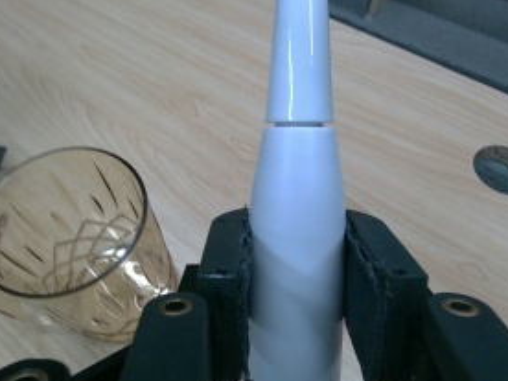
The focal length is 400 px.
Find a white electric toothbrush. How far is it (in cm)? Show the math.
Location: (295, 225)
Endpoints: (249, 216), (345, 217)
Size in the image = √((345 − 249)² + (217 − 216)²) = 96 px
Actual size ≈ 2.2 cm
Depth = focal length × actual size / size in the image = 400 × 2.2 / 96 = 9.2 cm
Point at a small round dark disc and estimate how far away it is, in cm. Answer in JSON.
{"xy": [507, 168], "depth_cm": 32.0}
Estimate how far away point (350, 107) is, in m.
0.349
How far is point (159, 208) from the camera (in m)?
0.296
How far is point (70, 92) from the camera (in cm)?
35.7
